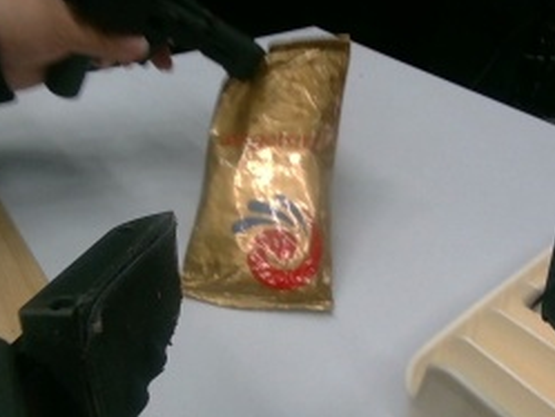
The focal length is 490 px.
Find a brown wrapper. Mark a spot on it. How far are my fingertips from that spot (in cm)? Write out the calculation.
Where the fingertips would meet: at (351, 257), depth ≈ 11.2 cm
Brown wrapper: at (257, 264), depth ≈ 29.7 cm
Ahead = object depth - fingertip depth = 29.7 - 11.2 = 18.5 cm
Right of the fingertips ≈ -4.3 cm
Down from the fingertips ≈ 1.8 cm
Total distance = sqrt(ahead^2 + right^2 + down^2) = sqrt(18.5^2 + (-4.3)^2 + 1.8^2) = 19.1 cm
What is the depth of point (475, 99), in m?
0.561
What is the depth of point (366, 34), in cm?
171.7
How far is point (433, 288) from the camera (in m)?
0.314
